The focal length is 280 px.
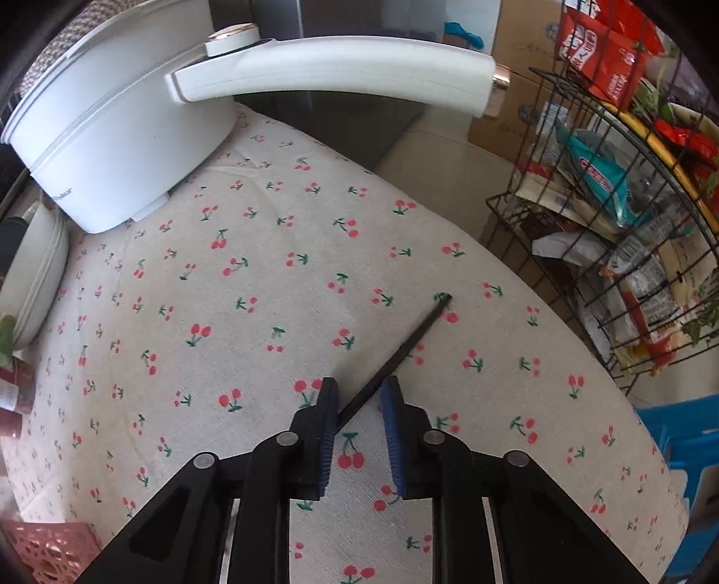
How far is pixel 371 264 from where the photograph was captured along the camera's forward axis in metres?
0.153

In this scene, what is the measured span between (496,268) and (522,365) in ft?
0.195

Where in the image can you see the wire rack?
[629,269]

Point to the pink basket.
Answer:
(49, 552)

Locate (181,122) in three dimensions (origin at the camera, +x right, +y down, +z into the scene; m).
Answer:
(-0.138, -0.149, 0.139)

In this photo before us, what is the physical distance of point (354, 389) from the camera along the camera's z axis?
0.417 ft

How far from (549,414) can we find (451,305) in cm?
8.1

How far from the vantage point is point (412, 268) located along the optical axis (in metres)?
0.152

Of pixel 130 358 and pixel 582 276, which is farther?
pixel 582 276

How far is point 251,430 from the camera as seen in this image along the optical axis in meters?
0.119

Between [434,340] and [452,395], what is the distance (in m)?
0.028

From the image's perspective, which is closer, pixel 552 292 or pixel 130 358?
pixel 130 358

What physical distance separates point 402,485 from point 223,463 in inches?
2.17

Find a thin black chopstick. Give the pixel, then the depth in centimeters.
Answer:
[395, 355], 13.3 centimeters

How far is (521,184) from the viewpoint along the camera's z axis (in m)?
0.251

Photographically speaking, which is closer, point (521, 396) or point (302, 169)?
point (521, 396)

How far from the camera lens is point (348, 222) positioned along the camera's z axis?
166mm

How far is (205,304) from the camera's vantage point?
14.6cm

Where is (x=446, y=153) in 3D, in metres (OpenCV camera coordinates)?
(0.242, -0.467, 0.671)

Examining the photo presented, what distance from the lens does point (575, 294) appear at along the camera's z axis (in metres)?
0.245
